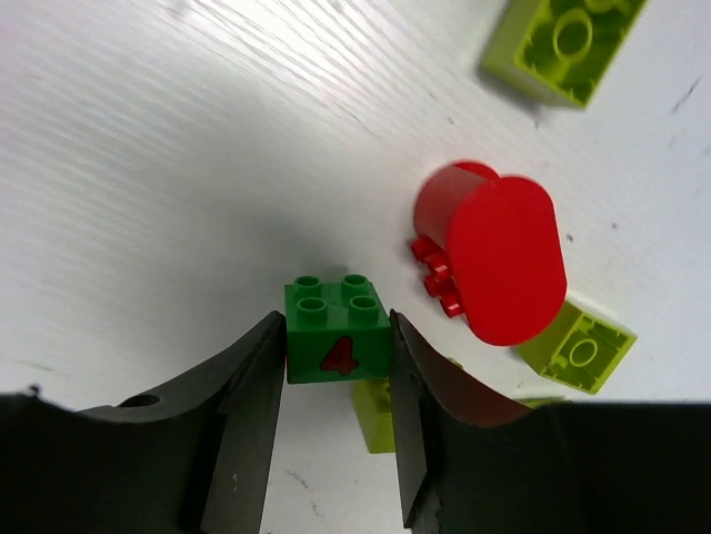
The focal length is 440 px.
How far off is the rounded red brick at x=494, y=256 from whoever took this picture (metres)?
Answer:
0.14 m.
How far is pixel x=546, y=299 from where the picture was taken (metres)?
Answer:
0.15 m.
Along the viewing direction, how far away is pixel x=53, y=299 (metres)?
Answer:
0.15 m.
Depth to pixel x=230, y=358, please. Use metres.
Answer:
0.10 m.
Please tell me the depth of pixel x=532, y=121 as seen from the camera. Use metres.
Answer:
0.16 m.
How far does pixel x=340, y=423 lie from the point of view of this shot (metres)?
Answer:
0.19 m.
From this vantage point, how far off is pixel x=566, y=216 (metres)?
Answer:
0.18 m.
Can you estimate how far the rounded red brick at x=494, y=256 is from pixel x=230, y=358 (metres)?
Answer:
0.09 m.
